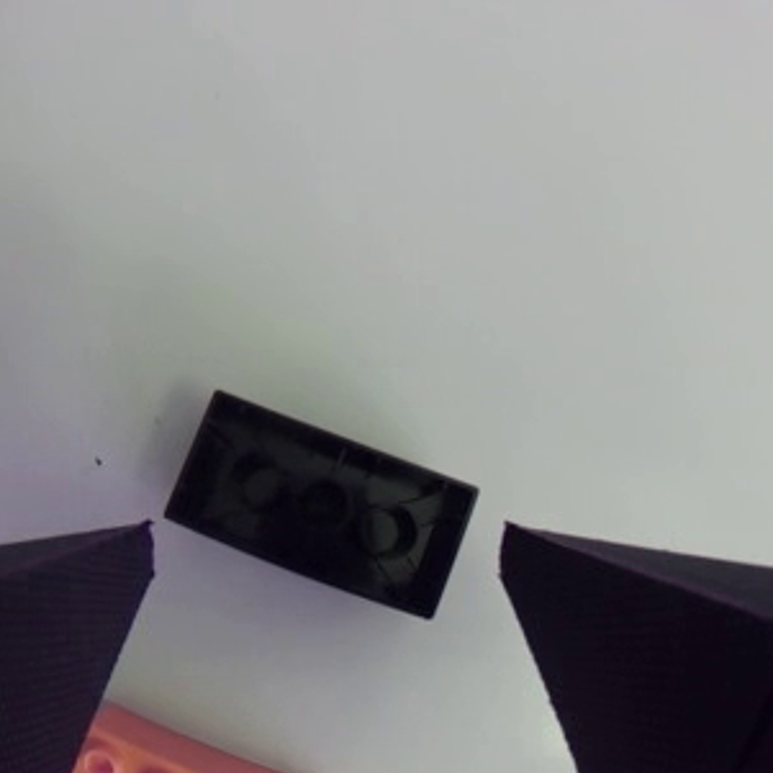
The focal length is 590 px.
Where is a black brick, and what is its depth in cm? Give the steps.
Location: (319, 502)
Edges: (188, 455), (456, 557)
Span in the image = √((456 - 188)² + (557 - 455)²) = 287 px
Real span ≈ 6.4 cm
Depth = focal length × real span / span in the image = 590 × 6.4 / 287 = 13.2 cm
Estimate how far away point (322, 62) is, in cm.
18.1
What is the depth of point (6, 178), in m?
0.17
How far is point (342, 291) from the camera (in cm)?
16.1
